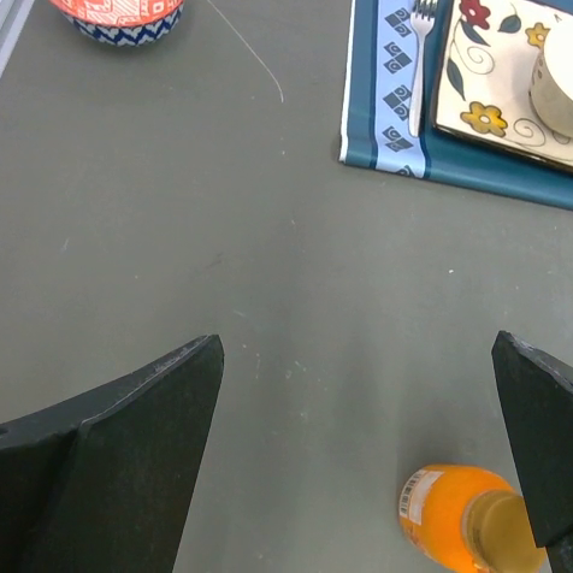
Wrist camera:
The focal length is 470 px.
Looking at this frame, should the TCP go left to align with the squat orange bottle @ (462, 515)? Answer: Nope.
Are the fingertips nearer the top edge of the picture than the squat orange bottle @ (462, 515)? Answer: Yep.
